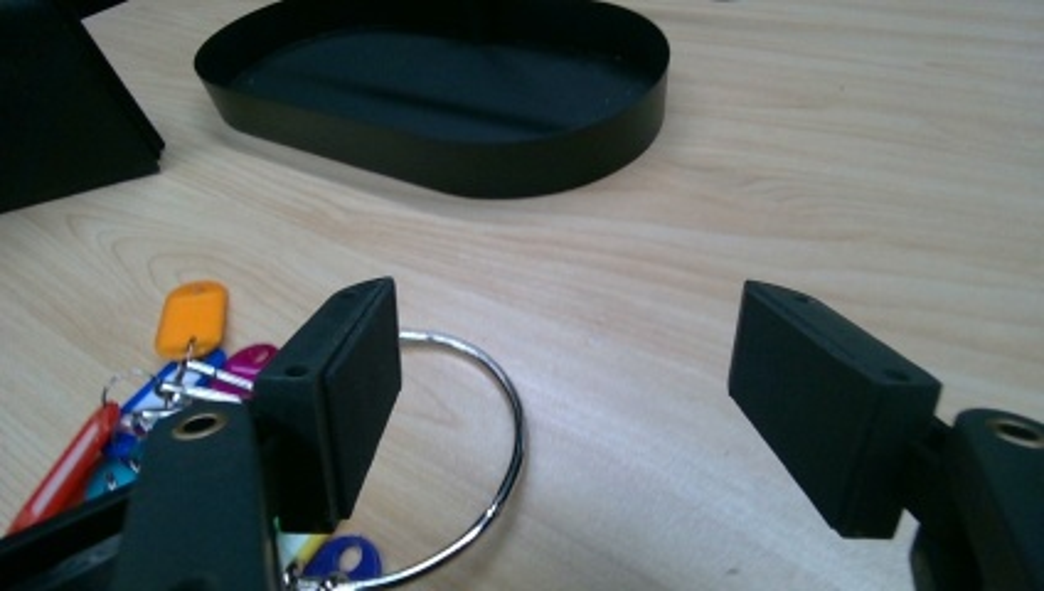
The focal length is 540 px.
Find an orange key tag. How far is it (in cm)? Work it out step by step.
Pixel: (190, 333)
Edge pixels: (161, 316), (222, 324)
Size in the image = sqrt((222 - 161)^2 + (324 - 316)^2) = 62 px
Actual size: about 2.4 cm
Depth = focal length * actual size / size in the image = 540 * 2.4 / 62 = 20.9 cm
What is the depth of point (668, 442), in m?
0.15
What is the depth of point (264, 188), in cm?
26.8
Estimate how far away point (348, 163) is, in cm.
27.3
